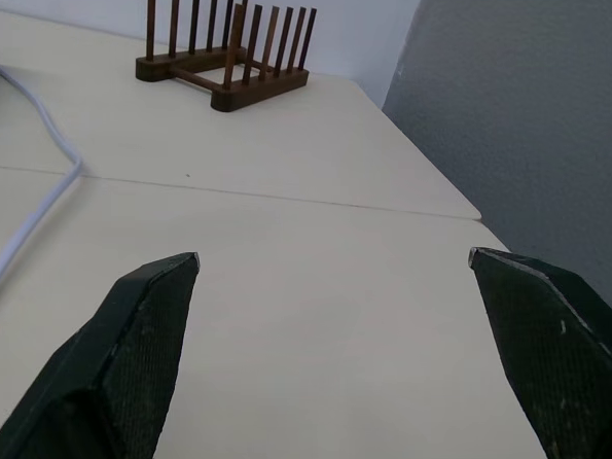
Are the camera and the surface at [41, 78] separated by more than 60 cm? no
Determine whether the surface at [108, 423] is located at a distance greater than 10 cm from the camera. no
Tell me the distance from the camera to the surface at [604, 97]. I need it in centimetres. 42.8 cm
Please tell me the depth of the surface at [203, 91] as seen from the camera. I need it in centimetres. 45.6 cm
Is the surface at [509, 9] farther from the camera than the surface at [552, 417], or is it the other way around? the surface at [509, 9]
In this photo, does the surface at [12, 82] lie less than 61 cm from the point the shot was taken from? yes
